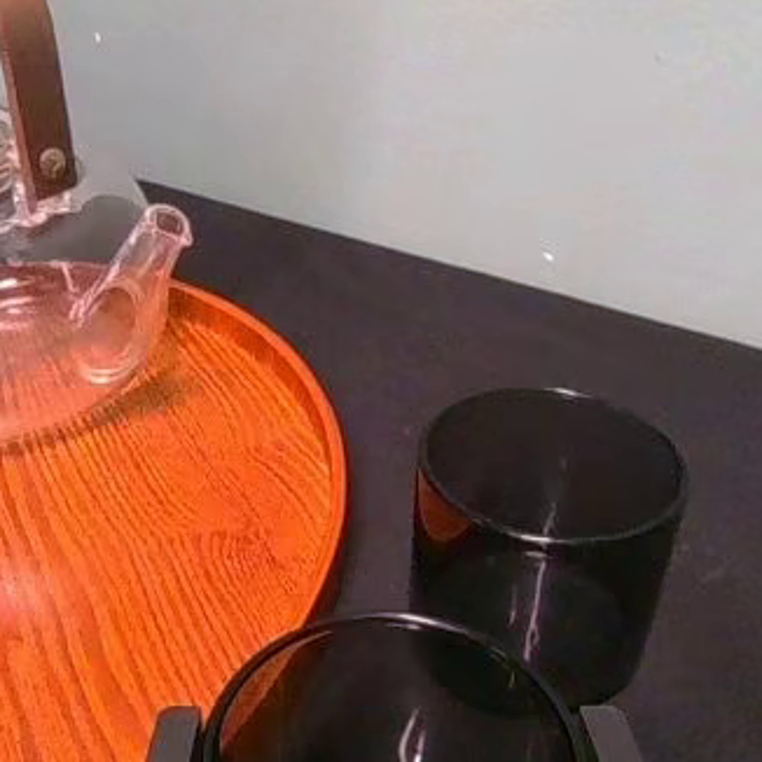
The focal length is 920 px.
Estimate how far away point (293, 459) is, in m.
0.311
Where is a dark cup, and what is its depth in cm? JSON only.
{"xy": [548, 492], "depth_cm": 25.6}
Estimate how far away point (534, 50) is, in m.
0.388
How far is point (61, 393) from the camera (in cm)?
30.5
